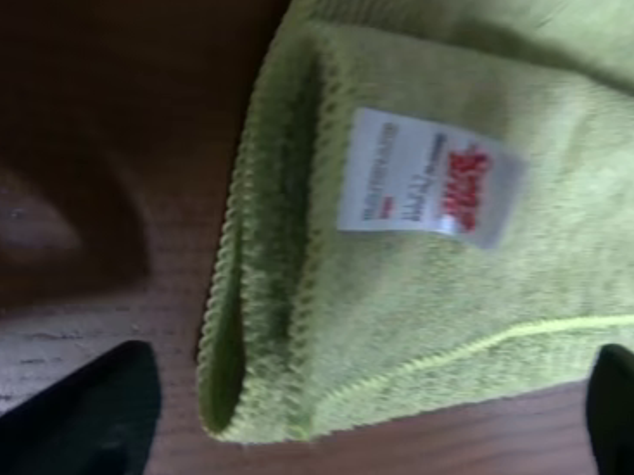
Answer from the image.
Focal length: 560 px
* **the white tag at <431, 175> side relative to gripper (left/right):** right
* **measured fingertip distance to the cloth at <493, 18> (meters):** 0.09
* **remaining gripper advance to the white tag at <431, 175> (meters):** 0.03
